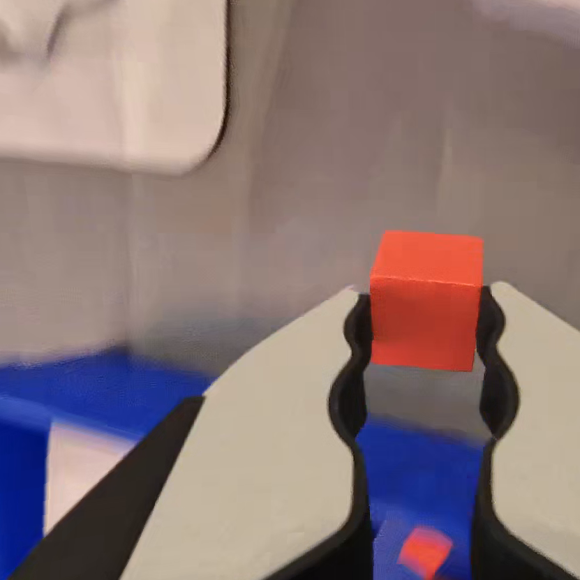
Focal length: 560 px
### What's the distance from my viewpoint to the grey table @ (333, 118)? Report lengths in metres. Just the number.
0.279

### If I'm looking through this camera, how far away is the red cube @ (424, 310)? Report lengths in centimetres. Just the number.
12.3

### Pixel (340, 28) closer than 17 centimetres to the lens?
Nope

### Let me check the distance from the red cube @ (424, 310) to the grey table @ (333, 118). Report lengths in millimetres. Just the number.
178

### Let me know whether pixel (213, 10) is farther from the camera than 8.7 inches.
Yep

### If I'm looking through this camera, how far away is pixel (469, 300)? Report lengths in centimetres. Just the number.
11.8

